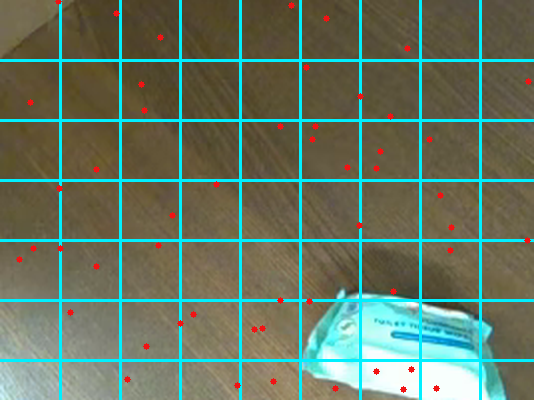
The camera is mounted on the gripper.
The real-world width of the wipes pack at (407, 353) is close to 5.9 centimeters.
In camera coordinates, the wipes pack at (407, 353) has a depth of 38.6 centimeters.
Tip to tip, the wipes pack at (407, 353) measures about 11.3 centimeters.
